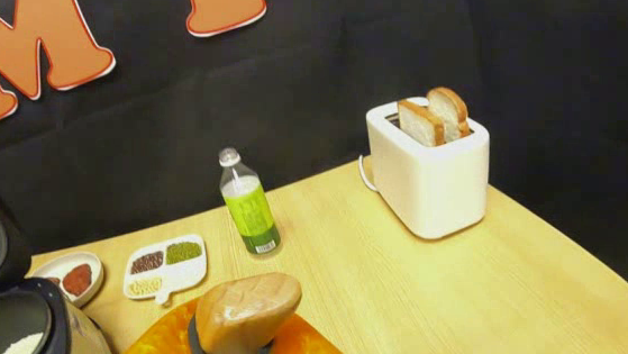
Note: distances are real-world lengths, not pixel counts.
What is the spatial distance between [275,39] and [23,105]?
0.575 meters

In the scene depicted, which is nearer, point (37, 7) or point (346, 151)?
point (37, 7)

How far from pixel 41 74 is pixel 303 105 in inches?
22.60

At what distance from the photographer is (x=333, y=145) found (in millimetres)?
825

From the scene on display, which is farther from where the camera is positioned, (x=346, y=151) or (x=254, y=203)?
(x=346, y=151)

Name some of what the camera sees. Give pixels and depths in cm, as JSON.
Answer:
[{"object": "toaster", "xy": [430, 173], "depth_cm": 45.0}, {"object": "rice cooker", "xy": [2, 348], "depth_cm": 32.5}, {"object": "wooden spoon", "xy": [246, 312], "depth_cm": 10.2}]

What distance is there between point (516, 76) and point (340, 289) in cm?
68.5

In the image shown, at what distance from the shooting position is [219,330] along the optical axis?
0.100 m

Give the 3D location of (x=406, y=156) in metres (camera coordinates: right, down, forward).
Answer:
(0.130, -0.029, 0.495)

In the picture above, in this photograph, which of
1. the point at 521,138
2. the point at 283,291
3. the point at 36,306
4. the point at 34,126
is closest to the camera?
the point at 283,291

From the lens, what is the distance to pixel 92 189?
70.8 centimetres

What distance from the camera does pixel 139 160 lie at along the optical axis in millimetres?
710

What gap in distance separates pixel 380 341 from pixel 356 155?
21.24 inches

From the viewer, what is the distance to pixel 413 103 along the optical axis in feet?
1.717

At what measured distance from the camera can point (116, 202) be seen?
0.740m

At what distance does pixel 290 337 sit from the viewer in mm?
115

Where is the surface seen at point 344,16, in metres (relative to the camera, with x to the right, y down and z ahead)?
(0.080, -0.377, 0.694)

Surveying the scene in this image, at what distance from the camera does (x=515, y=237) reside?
0.476 metres
